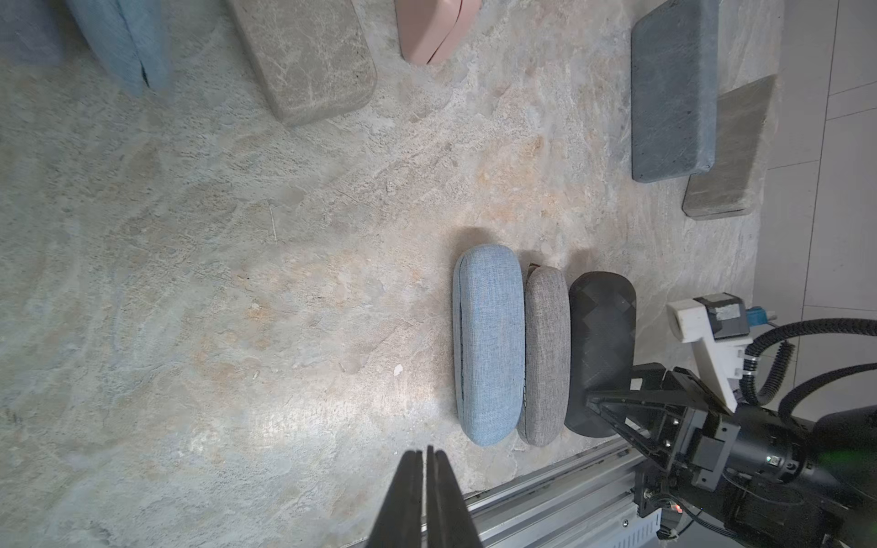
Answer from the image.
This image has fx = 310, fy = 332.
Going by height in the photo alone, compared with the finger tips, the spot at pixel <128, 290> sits higher.
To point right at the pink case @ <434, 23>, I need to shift 0.5 cm to the right and 13.8 cm up.
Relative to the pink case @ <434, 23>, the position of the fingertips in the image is lower.
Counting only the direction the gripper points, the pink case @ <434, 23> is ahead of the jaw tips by 17.0 cm.
